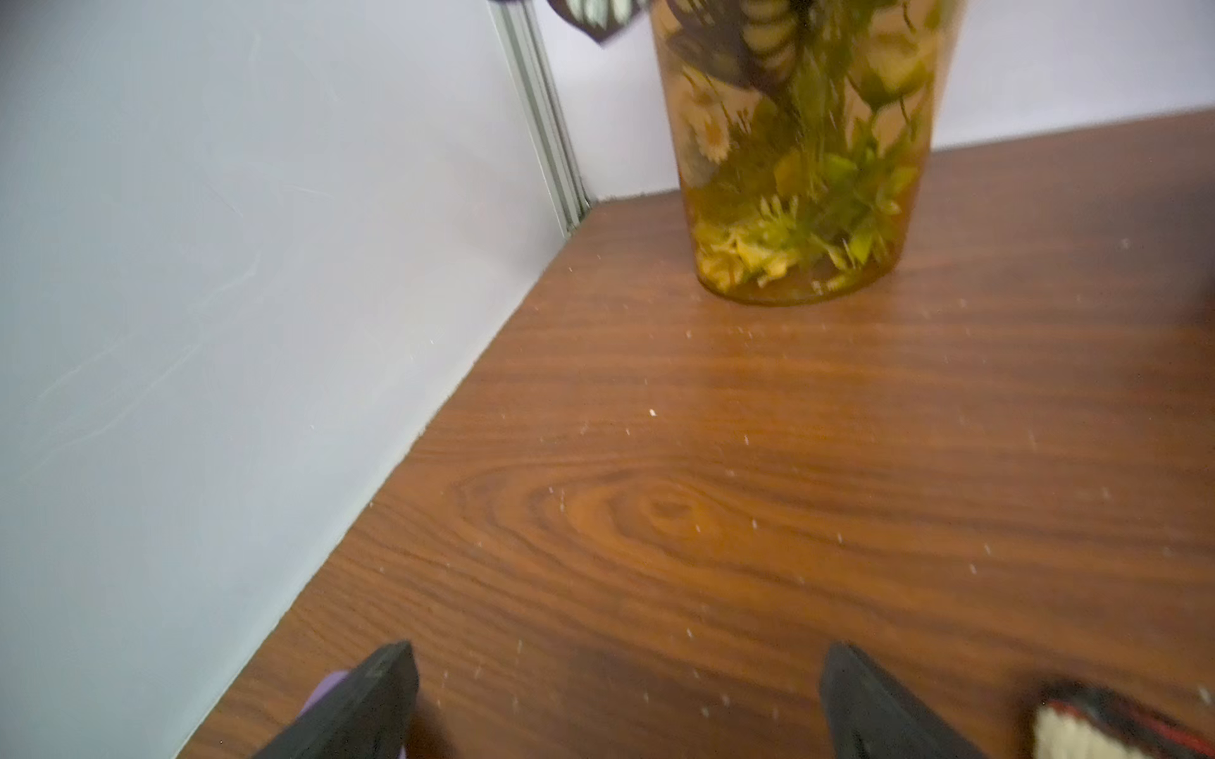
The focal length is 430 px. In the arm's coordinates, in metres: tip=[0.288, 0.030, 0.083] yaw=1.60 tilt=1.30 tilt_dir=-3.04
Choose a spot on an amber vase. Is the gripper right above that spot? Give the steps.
Amber vase: pixel (799, 164)
Spot straight below the gripper: (660, 738)
Gap right in the picture ≈ 0.112 m
Gap up in the picture ≈ 0.226 m
Picture right, in the arm's axes = (cos(yaw), sin(yaw)) = (cos(1.60), sin(1.60)) = (-0.029, 1.000)
Picture up, in the arm's axes = (-sin(yaw), cos(yaw)) = (-1.000, -0.029)
Move = gap right · picture right + gap up · picture up = 0.112 · (-0.029, 1.000) + 0.226 · (-1.000, -0.029) = (-0.229, 0.105) m
Target = tip + move = (0.288, 0.030) + (-0.229, 0.105) = (0.059, 0.135) m
Length of the move = √((-0.229)² + 0.105²) = 0.252 m
Lined up (within 0.02 m)? 0.252 ≥ 0.02, so no
